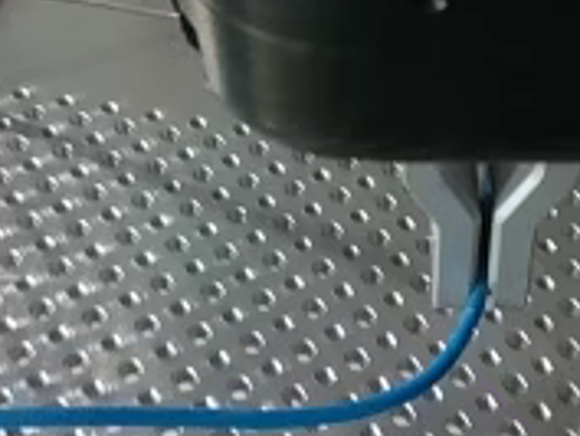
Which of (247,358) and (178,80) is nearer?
(247,358)

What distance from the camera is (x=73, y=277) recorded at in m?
0.399

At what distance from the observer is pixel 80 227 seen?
0.418m

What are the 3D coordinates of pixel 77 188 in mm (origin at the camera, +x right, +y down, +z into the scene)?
(-88, -12, 430)

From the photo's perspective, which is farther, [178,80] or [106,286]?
[178,80]

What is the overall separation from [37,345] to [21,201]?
7.6 centimetres

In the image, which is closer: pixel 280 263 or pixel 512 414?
pixel 512 414

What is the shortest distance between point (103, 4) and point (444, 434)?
0.931 feet

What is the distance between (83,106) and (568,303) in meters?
0.232

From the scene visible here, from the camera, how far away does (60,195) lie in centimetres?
42.7

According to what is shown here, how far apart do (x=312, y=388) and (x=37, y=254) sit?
0.125 meters

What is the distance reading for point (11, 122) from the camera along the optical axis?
457 millimetres

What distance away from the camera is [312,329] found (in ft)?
1.253

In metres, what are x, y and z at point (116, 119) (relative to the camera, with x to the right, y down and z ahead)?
(-0.077, -0.044, 0.457)

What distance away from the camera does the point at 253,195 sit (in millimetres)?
428

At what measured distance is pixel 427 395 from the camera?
0.365 metres

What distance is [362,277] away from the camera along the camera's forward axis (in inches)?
15.79

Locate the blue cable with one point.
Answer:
(188, 414)
